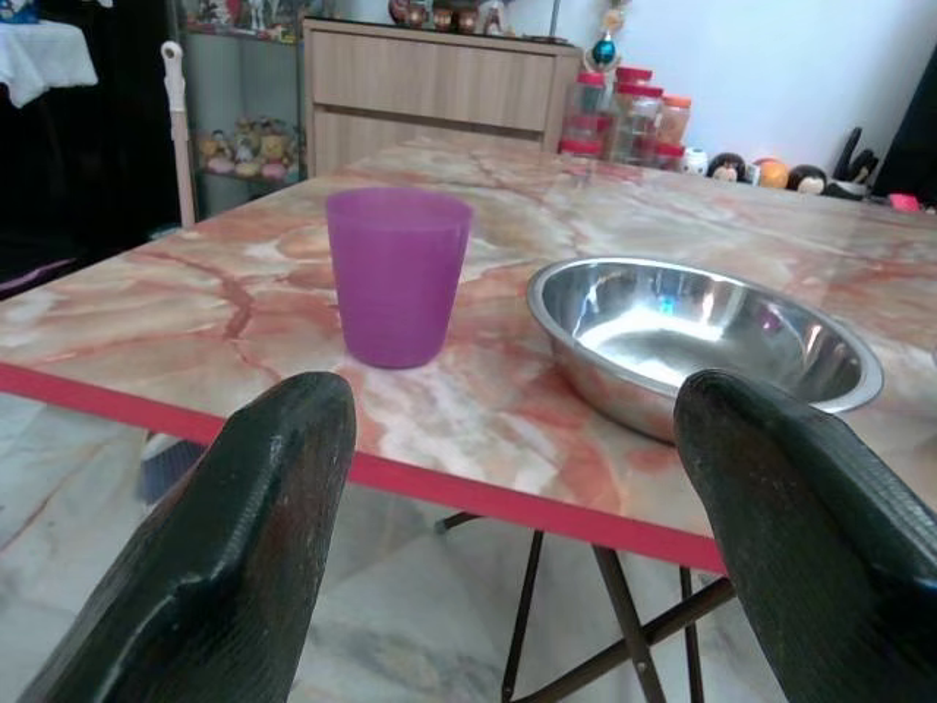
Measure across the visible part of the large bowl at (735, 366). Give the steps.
Real span ≈ 14.9 cm
Opposite edges: (538, 323), (875, 398)
Span in pixels = sqrt((875 - 538)^2 + (398 - 323)^2) = 345 px
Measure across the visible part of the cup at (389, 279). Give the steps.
Real span ≈ 6.2 cm
Opposite edges: (334, 279), (458, 279)
Span in pixels = 458 - 334 = 124 px
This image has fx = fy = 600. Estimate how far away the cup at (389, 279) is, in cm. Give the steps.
Depth = focal length * real span / span in pixels = 600 * 6.2 / 124 = 30.0 cm
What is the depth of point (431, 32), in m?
1.238
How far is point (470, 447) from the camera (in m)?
0.264
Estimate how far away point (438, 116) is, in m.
1.316
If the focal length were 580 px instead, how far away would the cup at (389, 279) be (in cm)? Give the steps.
Depth = focal length * real span / span in pixels = 580 * 6.2 / 124 = 29.0 cm
